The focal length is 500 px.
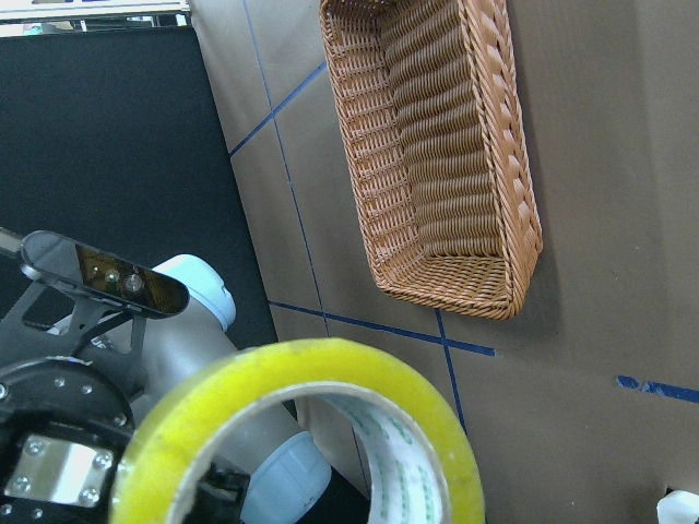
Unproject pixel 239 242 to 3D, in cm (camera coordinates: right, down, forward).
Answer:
(-30.4, -4.8, 138.2)

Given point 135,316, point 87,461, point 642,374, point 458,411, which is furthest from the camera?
point 458,411

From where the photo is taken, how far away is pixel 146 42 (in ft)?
4.144

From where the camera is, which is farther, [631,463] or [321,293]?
[321,293]

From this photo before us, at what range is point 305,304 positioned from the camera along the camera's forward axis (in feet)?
3.594

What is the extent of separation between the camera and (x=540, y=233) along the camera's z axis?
0.444 metres

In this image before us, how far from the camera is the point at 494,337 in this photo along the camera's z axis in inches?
21.55

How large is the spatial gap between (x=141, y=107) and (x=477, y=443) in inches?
43.91

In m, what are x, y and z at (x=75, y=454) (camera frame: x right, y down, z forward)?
(-0.118, 0.084, 0.217)

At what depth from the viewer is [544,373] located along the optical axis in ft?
1.616

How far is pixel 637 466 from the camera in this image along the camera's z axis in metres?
0.423

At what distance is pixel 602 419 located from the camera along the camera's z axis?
17.45 inches

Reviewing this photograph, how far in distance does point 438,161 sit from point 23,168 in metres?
1.062

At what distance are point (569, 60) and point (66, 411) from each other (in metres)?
0.397

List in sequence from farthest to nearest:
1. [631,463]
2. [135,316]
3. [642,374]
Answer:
[631,463] > [642,374] > [135,316]

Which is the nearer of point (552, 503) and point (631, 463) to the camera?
point (631, 463)

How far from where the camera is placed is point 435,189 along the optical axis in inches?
21.95

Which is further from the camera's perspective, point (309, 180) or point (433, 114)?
point (309, 180)

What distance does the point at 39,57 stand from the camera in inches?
46.05

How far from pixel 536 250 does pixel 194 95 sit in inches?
44.20

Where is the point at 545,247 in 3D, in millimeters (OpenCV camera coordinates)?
(173, -12, 449)

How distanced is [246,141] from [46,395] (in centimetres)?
101.7

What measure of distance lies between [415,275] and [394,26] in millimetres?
274
